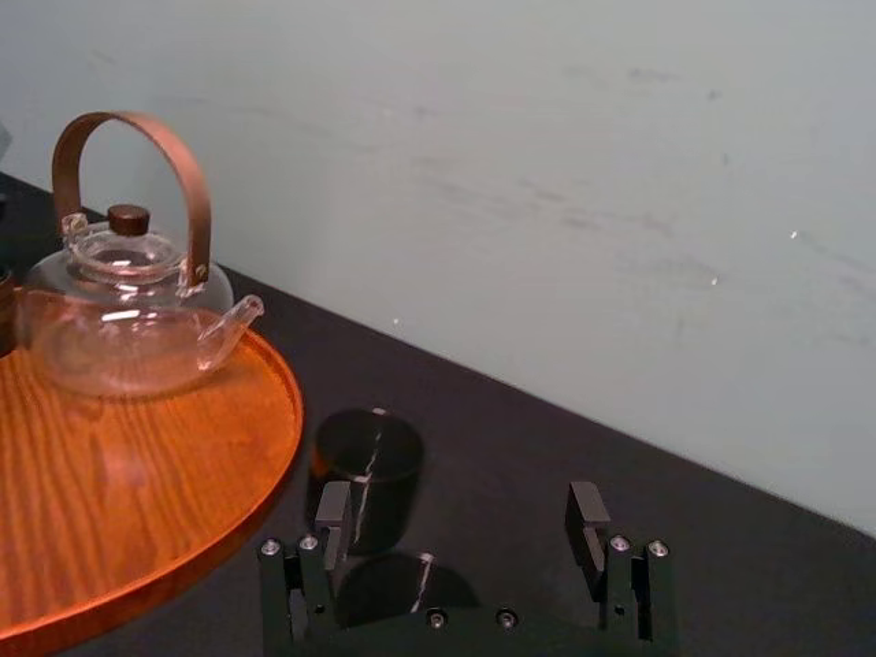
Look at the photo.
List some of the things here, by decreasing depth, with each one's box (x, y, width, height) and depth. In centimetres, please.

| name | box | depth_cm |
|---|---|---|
| glass teapot | [18, 112, 245, 285] | 35.7 |
| black cup | [307, 409, 117, 145] | 35.2 |
| round wooden tray | [0, 331, 302, 323] | 29.7 |
| black cup | [337, 553, 142, 74] | 26.3 |

